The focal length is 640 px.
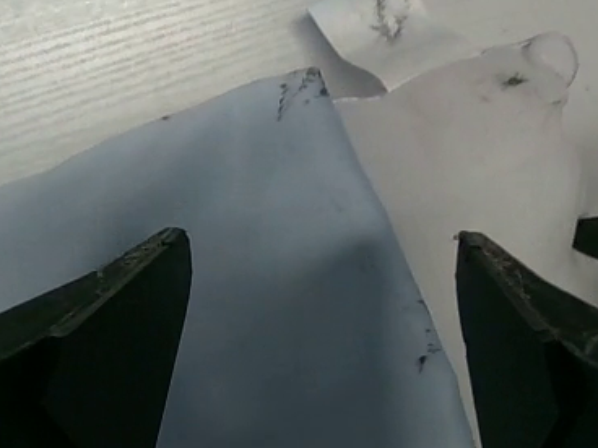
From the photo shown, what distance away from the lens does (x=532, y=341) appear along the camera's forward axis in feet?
0.282

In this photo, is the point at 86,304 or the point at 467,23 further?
the point at 467,23

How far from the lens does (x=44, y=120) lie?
1.035ft

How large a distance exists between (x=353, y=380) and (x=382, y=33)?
216 mm

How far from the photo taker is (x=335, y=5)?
0.336 m

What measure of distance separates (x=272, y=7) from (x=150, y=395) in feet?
0.831

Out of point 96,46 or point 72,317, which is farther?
point 96,46

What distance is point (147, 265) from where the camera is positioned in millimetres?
123

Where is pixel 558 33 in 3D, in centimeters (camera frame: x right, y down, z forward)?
(16.1, -11.8, 37.6)

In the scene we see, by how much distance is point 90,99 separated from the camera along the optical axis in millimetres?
319

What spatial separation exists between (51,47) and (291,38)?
12.0 centimetres

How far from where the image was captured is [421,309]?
193mm

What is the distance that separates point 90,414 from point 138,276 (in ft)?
0.088

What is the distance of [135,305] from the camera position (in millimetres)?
116

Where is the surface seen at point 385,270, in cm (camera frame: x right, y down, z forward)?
(2.6, 1.3, 18.8)

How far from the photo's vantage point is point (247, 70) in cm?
33.5

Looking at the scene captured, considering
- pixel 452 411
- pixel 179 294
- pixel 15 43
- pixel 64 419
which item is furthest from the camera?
pixel 15 43

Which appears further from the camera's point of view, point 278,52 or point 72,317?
point 278,52

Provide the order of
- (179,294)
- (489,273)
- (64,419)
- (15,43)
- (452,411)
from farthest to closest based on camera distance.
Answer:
(15,43) → (452,411) → (179,294) → (489,273) → (64,419)

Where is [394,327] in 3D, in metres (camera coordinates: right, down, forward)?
(0.028, 0.030, 0.191)

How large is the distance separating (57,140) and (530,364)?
0.282m

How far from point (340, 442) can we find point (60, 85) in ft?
0.721

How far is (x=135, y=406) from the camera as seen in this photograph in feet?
0.389
